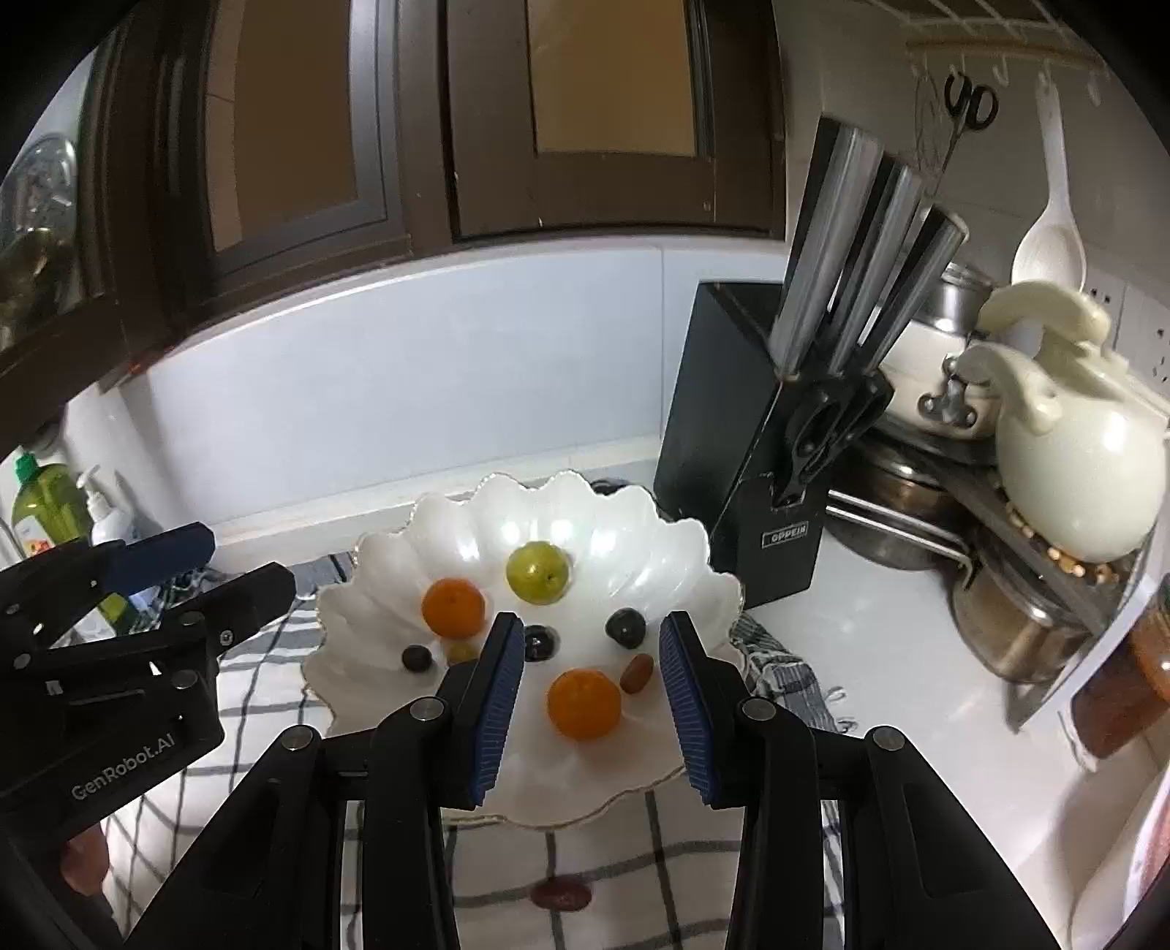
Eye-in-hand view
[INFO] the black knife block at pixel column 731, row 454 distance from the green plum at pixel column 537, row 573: 16.1 cm.
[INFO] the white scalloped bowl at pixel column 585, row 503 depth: 37.5 cm.
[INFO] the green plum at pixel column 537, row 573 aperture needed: 4.9 cm.
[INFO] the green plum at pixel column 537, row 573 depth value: 32.7 cm.
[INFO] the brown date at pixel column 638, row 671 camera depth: 27.8 cm.
